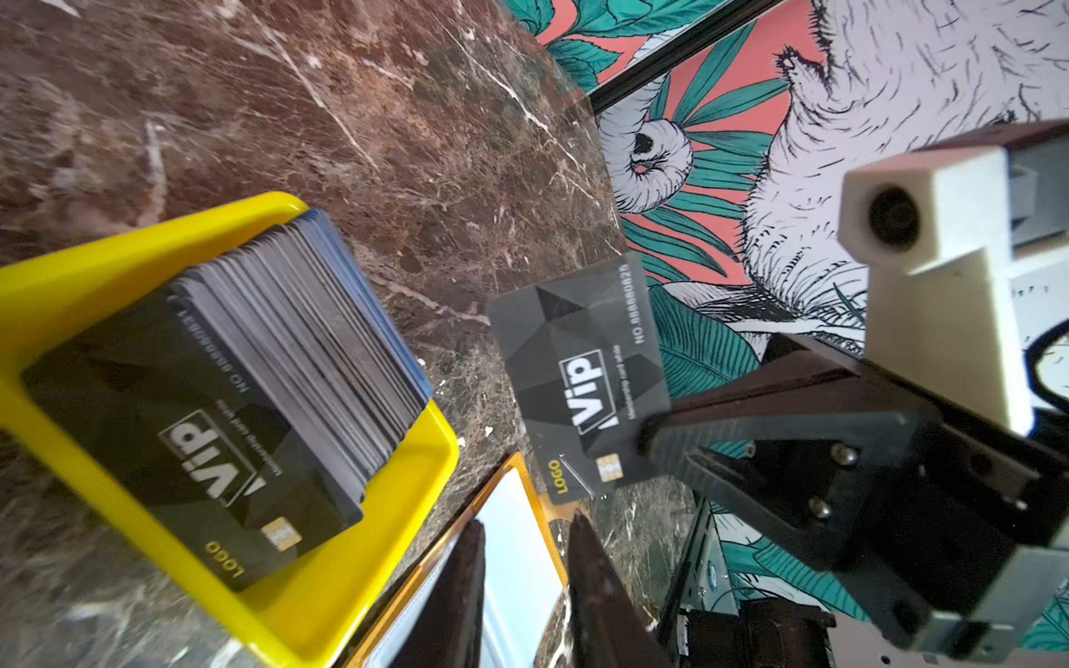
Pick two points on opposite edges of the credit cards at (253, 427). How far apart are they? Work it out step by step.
True size ≈ 8.9 cm
Edge pixels: (167, 284), (322, 542)
Apparent size = √((322 - 167)² + (542 - 284)²) = 301 px
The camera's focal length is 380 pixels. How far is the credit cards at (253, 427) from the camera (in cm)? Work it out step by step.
Distance = focal length · true size / apparent size = 380 · 8.9 / 301 = 11.2 cm
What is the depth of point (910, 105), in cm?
52.5
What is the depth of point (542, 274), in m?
0.382
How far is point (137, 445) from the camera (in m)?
0.111
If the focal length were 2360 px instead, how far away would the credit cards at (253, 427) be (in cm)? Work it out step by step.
Distance = focal length · true size / apparent size = 2360 · 8.9 / 301 = 69.8 cm
